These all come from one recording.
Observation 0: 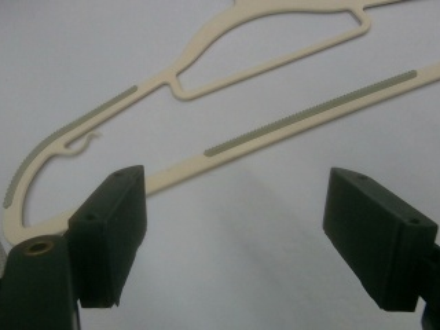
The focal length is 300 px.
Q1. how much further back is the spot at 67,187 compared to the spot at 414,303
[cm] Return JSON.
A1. {"answer_cm": 12}

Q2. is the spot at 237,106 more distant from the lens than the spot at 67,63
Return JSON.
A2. {"answer": false}

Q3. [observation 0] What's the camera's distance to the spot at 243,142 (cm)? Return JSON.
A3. {"answer_cm": 19}

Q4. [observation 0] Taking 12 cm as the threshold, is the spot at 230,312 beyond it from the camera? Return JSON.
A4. {"answer": true}

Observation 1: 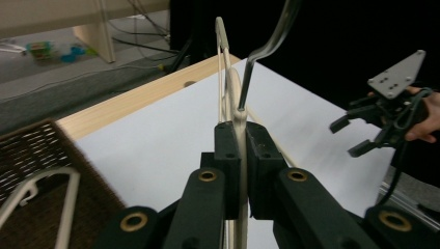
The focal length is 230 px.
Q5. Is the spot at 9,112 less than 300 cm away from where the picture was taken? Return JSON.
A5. {"answer": true}

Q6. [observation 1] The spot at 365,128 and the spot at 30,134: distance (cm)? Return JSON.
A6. {"answer_cm": 72}

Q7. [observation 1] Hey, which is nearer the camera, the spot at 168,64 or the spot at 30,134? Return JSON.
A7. {"answer": "spot at 30,134"}

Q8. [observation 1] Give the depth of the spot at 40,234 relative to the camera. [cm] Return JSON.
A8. {"answer_cm": 31}

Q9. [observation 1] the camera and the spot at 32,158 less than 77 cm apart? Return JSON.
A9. {"answer": true}

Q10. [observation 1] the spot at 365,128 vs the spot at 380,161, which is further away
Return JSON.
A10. {"answer": "spot at 365,128"}

